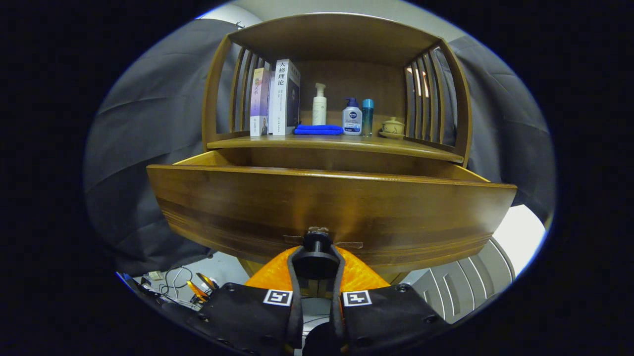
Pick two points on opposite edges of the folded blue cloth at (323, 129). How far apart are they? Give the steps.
Real size: about 13.5 cm
Edge pixels: (294, 129), (344, 130)
Size in the image = sqrt((344 - 294)^2 + (130 - 129)^2) = 50 px
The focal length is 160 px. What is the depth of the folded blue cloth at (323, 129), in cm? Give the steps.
Depth = focal length * real size / size in the image = 160 * 13.5 / 50 = 43.2 cm
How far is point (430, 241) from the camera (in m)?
0.128
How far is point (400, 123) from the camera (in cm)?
44.0
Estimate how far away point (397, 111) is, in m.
0.498
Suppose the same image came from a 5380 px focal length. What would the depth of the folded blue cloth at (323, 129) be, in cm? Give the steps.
Depth = focal length * real size / size in the image = 5380 * 13.5 / 50 = 1452.6 cm
